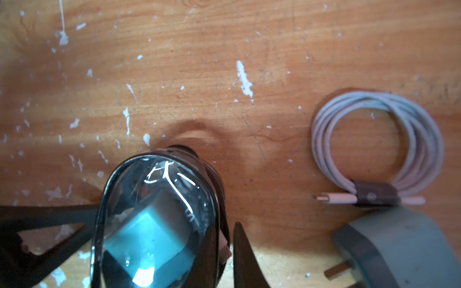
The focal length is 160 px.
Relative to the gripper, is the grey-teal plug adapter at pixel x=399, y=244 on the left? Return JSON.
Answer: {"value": false}
